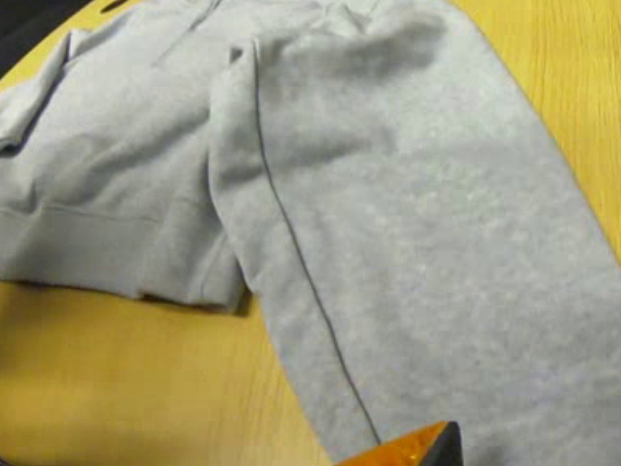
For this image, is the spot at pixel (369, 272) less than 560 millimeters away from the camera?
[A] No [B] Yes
[B] Yes

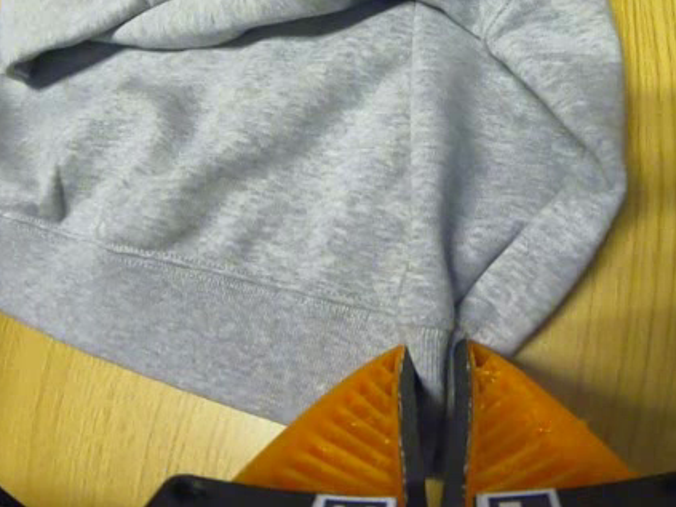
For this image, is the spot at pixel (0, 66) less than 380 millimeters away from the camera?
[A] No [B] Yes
[B] Yes

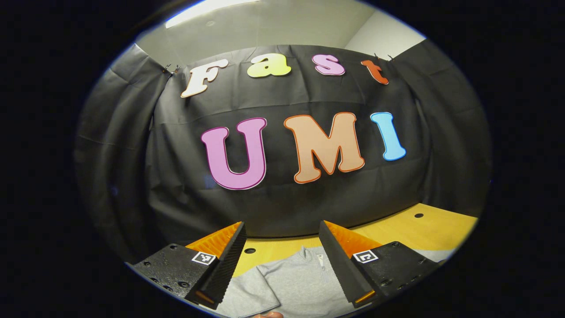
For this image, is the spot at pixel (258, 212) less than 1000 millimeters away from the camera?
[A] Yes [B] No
[A] Yes

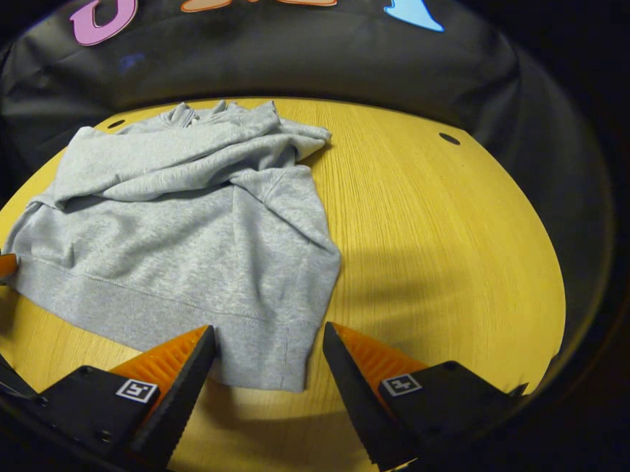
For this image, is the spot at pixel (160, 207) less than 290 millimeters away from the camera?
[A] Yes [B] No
[A] Yes

